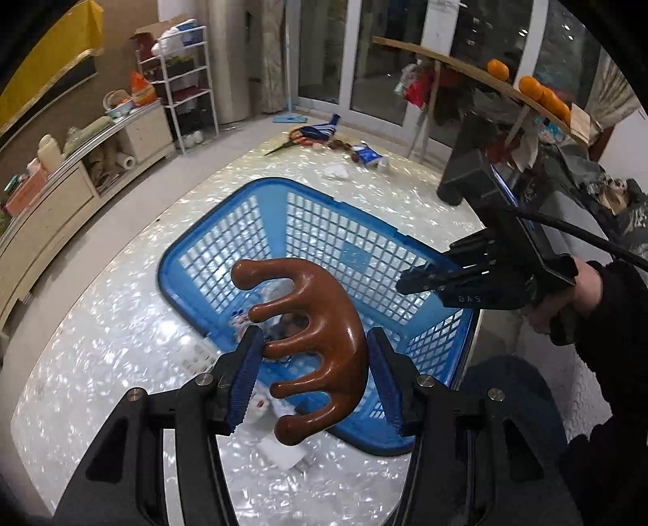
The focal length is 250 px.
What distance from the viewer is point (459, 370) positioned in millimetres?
161

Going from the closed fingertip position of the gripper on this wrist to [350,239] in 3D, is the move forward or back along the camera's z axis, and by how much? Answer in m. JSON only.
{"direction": "forward", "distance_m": 0.143}

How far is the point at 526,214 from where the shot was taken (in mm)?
111

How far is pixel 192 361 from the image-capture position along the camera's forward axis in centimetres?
25.9

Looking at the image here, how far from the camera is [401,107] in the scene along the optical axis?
1.48 meters

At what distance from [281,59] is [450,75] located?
1.44m

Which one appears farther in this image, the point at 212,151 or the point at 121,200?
the point at 212,151

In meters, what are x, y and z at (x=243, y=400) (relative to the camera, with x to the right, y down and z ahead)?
(-0.028, 0.049, 0.080)

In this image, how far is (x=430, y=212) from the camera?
0.47 m

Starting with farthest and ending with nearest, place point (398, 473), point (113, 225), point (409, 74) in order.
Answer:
point (113, 225), point (409, 74), point (398, 473)

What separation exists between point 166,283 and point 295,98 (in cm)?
218.6

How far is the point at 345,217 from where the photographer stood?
0.25 metres

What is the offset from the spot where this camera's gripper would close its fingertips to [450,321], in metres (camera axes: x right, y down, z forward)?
(0.132, 0.017, 0.090)

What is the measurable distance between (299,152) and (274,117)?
1.51 meters

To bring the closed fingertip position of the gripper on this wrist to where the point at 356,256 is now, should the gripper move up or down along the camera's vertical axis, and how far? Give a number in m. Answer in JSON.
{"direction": "up", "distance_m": 0.050}

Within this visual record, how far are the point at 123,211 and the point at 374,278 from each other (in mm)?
1439

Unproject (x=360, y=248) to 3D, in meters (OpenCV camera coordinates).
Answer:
(0.046, -0.023, 0.274)

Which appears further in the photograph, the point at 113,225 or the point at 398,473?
the point at 113,225

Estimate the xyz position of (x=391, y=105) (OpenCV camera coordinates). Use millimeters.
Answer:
(541, -1229, 1517)

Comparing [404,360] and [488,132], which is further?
[488,132]

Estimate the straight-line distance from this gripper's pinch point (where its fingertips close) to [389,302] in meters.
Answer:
0.19

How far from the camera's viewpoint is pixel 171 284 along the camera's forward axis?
0.20 meters

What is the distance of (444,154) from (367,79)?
80.4 centimetres

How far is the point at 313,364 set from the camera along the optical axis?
0.29m

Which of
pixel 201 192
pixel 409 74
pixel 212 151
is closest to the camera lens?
pixel 201 192

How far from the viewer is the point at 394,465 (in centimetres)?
21.9

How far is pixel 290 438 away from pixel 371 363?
0.05m
